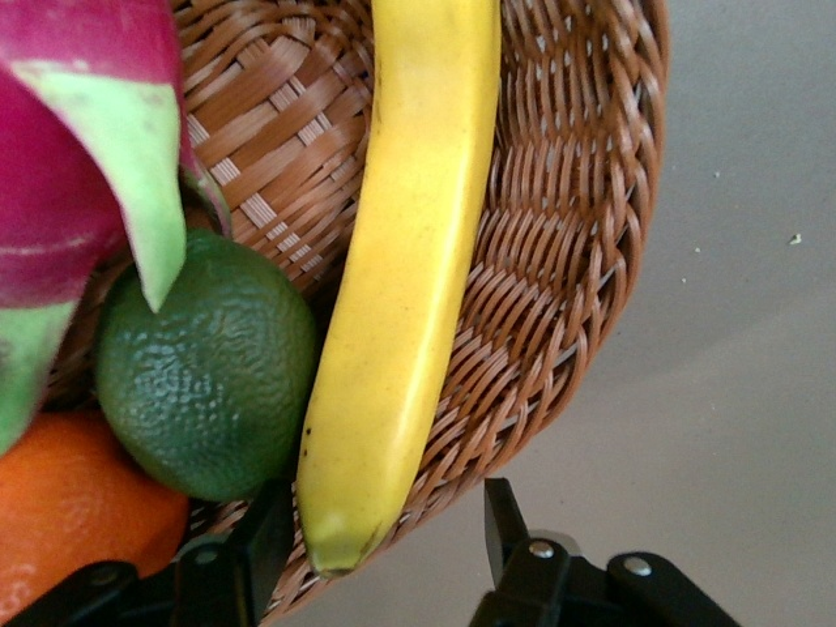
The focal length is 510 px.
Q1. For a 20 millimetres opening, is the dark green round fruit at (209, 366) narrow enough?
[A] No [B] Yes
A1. A

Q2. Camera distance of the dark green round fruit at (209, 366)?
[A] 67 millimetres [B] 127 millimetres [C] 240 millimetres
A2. B

